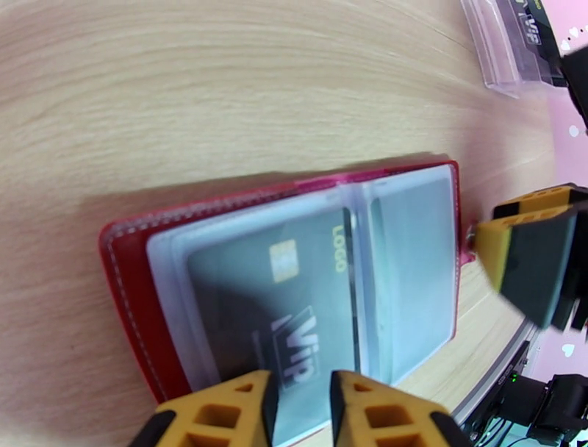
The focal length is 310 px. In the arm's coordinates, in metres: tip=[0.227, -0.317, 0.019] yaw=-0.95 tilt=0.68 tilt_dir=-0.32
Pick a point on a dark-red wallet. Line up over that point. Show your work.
Dark-red wallet: pixel (128, 294)
Spot straight below the gripper: (295, 375)
Offset right in the image ~ -0.048 m
Offset up in the image ~ 0.034 m
Image right, in the arm's axes = (cos(yaw), sin(yaw)) = (cos(-0.95), sin(-0.95)) = (0.582, -0.813)
Image up, in the arm's axes = (-sin(yaw), cos(yaw)) = (0.813, 0.582)
Move = offset right * image right + offset up * image up = -0.048 * (0.582, -0.813) + 0.034 * (0.813, 0.582) = (0.000, 0.059) m
New position = tip + move = (0.227, -0.317) + (0.000, 0.059) = (0.227, -0.258) m
Distance to move = sqrt(0.000**2 + 0.059**2) = 0.059 m
Lined up already (within 0.02 m)? 0.059 >= 0.02, so no
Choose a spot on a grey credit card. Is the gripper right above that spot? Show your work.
Grey credit card: pixel (294, 294)
Spot straight below the gripper: (295, 375)
Offset right in the image ~ -0.001 m
Offset up in the image ~ 0.029 m
Image right, in the arm's axes = (cos(yaw), sin(yaw)) = (cos(-0.95), sin(-0.95)) = (0.582, -0.813)
Image up, in the arm's axes = (-sin(yaw), cos(yaw)) = (0.813, 0.582)
Move = offset right * image right + offset up * image up = -0.001 * (0.582, -0.813) + 0.029 * (0.813, 0.582) = (0.023, 0.018) m
New position = tip + move = (0.227, -0.317) + (0.023, 0.018) = (0.250, -0.299) m
Distance to move = sqrt(0.023**2 + 0.018**2) = 0.029 m
Lined up (within 0.02 m)? 0.029 >= 0.02, so no
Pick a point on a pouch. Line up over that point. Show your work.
Pouch: pixel (514, 44)
Spot straight below the gripper: (295, 375)
Offset right in the image ~ 0.192 m
Offset up in the image ~ 0.191 m
Image right, in the arm's axes = (cos(yaw), sin(yaw)) = (cos(-0.95), sin(-0.95)) = (0.582, -0.813)
Image up, in the arm's axes = (-sin(yaw), cos(yaw)) = (0.813, 0.582)
Move = offset right * image right + offset up * image up = 0.192 * (0.582, -0.813) + 0.191 * (0.813, 0.582) = (0.267, -0.045) m
New position = tip + move = (0.227, -0.317) + (0.267, -0.045) = (0.494, -0.362) m
Distance to move = sqrt(0.267**2 + (-0.045)**2) = 0.271 m
Lined up already (within 0.02 m)? 0.271 >= 0.02, so no
